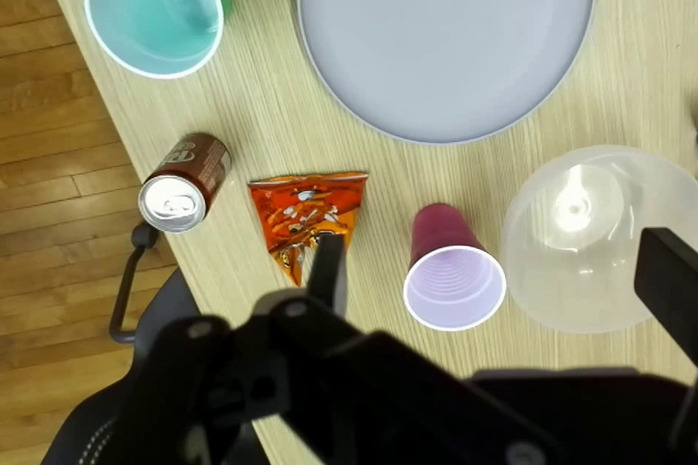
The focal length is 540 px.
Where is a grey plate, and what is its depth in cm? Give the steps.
Pixel: (445, 27)
Endpoints: (303, 37), (584, 37)
Apparent span = 584 - 303 = 281 px
Physical span ≈ 26.0 cm
Depth = focal length * physical span / apparent span = 540 * 26.0 / 281 = 50.0 cm
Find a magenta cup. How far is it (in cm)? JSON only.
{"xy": [447, 237], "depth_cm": 49.3}
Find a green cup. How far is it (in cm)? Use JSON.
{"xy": [155, 12], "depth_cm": 45.1}
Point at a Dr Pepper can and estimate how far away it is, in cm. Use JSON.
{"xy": [196, 164], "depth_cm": 46.9}
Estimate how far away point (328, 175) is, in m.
0.56
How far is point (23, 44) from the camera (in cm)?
118.3
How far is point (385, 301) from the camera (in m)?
0.63
